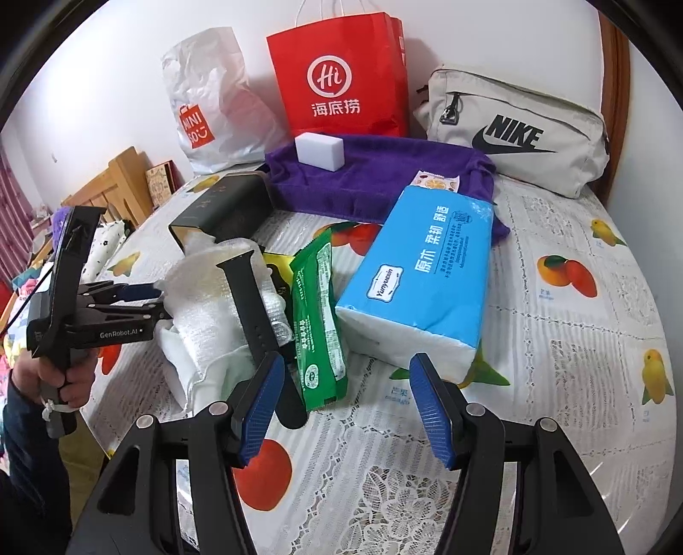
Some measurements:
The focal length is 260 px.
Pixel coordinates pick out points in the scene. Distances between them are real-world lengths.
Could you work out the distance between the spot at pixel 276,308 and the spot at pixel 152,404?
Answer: 157mm
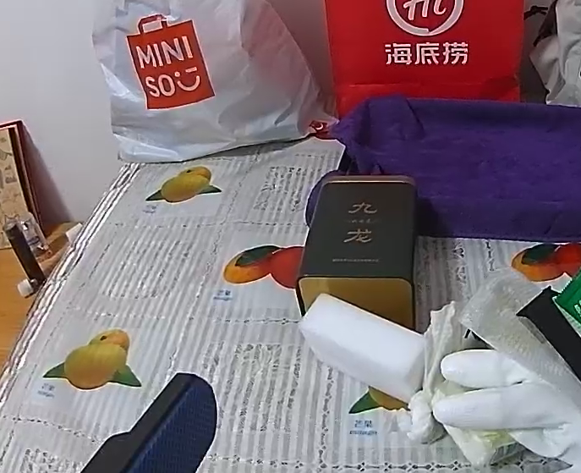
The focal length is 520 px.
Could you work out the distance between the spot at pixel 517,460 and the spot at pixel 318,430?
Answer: 126mm
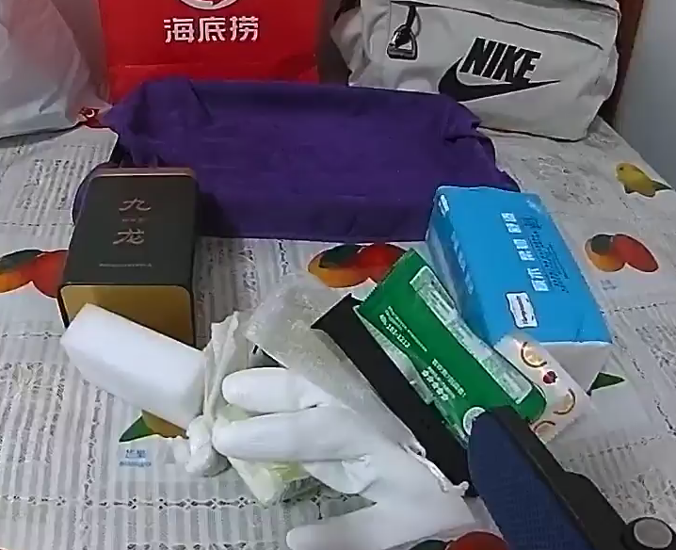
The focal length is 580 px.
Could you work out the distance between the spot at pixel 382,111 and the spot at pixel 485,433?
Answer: 525mm
